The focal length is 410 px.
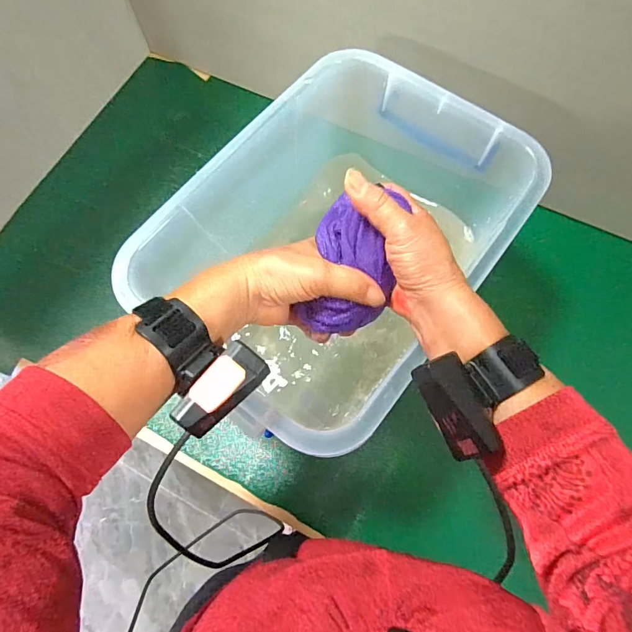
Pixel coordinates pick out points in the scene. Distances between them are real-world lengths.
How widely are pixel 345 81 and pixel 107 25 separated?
0.491m

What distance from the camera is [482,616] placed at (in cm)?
22.1

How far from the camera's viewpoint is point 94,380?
0.783 feet

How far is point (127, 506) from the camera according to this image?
1.218 m

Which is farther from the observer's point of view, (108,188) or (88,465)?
(108,188)

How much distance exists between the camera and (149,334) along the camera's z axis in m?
0.266

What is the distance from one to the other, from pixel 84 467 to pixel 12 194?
1.984ft

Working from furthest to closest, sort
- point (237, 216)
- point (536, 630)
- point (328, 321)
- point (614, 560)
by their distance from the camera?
1. point (237, 216)
2. point (328, 321)
3. point (614, 560)
4. point (536, 630)

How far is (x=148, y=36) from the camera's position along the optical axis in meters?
0.738

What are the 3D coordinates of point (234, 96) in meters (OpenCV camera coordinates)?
(-0.148, -0.398, 0.739)

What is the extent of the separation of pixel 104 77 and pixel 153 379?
691 millimetres

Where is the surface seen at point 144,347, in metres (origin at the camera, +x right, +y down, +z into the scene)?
(-0.110, 0.020, 0.261)

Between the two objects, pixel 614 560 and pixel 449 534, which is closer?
pixel 614 560

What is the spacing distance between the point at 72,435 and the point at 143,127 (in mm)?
650

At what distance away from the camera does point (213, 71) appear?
2.387ft

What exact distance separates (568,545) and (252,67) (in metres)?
0.756

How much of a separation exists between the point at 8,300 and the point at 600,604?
77.5cm

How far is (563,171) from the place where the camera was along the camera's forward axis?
0.888m

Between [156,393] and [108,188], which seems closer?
[156,393]

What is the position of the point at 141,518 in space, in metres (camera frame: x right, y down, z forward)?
(-0.520, 0.606, 1.217)

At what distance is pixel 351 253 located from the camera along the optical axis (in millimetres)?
329

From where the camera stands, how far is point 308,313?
0.338 m

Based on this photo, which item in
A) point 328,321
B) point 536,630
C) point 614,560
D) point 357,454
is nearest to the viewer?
point 536,630
